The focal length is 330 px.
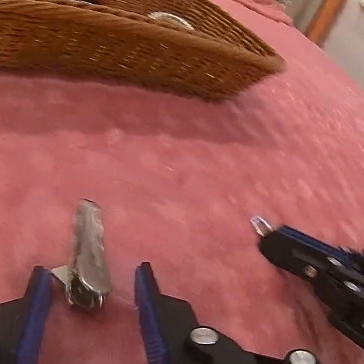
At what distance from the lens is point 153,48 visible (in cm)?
22.0

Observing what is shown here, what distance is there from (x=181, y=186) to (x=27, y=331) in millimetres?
130

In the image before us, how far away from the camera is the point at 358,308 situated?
0.118 meters

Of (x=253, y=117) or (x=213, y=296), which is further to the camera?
(x=253, y=117)

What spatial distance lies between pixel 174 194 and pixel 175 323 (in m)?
0.103

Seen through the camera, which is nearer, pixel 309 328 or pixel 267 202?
pixel 309 328

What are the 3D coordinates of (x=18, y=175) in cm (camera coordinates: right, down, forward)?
(-7.7, -0.3, 14.3)

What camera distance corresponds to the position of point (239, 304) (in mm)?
155

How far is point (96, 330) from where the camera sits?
113 millimetres

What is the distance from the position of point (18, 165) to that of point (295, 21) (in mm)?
2315

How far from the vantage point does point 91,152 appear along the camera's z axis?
0.580ft

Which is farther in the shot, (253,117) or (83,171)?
(253,117)

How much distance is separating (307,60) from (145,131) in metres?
0.734

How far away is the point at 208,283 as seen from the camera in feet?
0.507

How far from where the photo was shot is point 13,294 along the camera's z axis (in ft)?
0.344

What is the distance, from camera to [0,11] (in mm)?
148

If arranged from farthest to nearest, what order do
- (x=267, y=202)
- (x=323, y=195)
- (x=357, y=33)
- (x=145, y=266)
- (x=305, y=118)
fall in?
1. (x=357, y=33)
2. (x=305, y=118)
3. (x=323, y=195)
4. (x=267, y=202)
5. (x=145, y=266)

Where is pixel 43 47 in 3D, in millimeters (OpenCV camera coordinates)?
(-86, -89, 189)

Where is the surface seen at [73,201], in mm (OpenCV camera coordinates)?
(-50, 9, 148)

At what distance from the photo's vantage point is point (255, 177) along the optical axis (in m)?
0.238

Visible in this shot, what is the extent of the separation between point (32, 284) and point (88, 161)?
8.7 centimetres

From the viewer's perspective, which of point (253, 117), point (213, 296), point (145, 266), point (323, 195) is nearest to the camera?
point (145, 266)

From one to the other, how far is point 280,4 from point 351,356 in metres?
1.637
